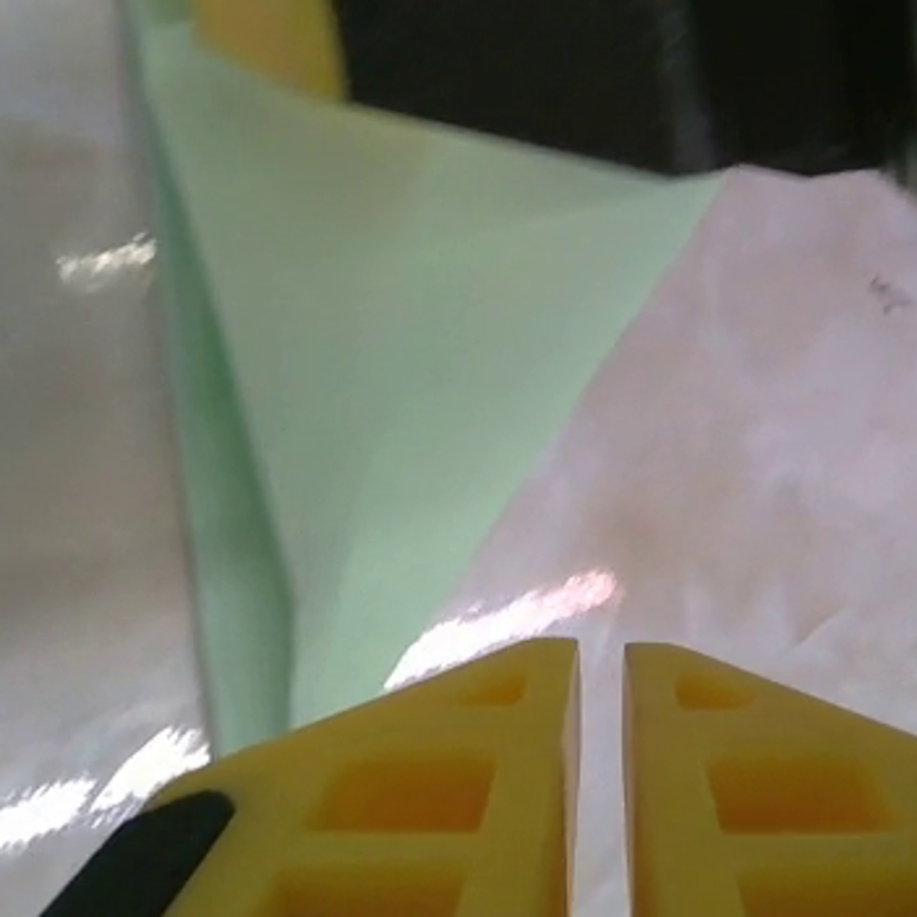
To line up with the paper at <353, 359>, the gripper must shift left.
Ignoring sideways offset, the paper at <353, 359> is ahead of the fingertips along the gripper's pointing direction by 6 centimeters.
